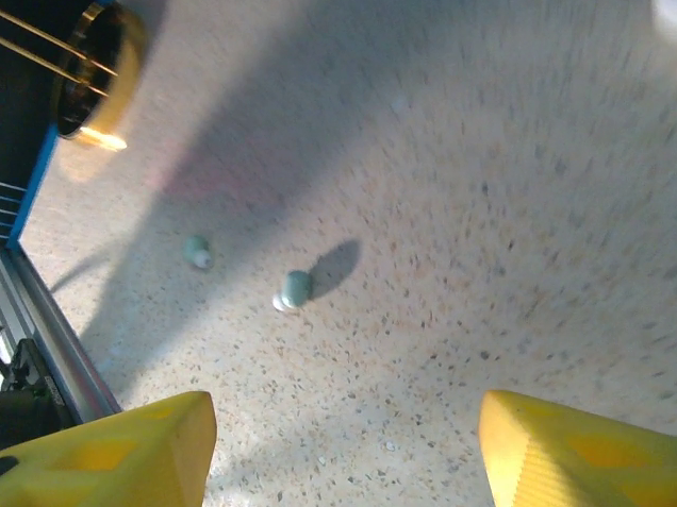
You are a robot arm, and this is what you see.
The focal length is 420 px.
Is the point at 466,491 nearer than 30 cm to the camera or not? Yes
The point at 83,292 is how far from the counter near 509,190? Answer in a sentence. Taking depth into account, the counter near 509,190 and the point at 83,292 are 39.1 cm apart.
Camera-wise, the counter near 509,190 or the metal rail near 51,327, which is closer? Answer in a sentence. Between the counter near 509,190 and the metal rail near 51,327, the one that comes first in depth is the counter.
